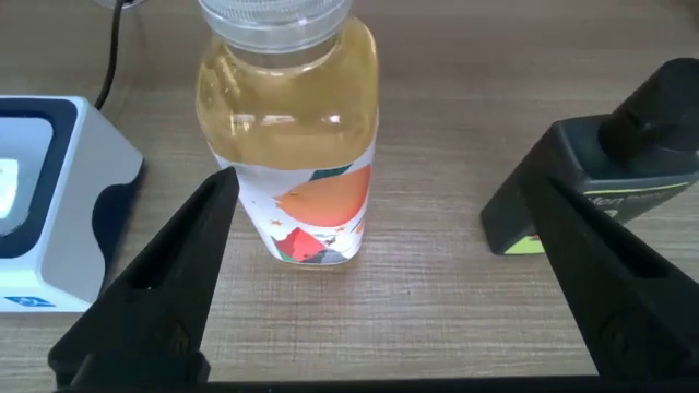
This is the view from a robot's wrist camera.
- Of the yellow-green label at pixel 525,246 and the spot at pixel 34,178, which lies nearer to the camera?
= spot at pixel 34,178
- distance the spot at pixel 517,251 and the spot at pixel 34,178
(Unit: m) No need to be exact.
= 0.29
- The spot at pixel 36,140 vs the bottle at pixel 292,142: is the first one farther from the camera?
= yes
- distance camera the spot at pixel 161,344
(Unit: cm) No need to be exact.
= 7
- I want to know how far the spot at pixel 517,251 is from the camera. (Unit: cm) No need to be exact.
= 23
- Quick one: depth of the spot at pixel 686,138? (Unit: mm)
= 127
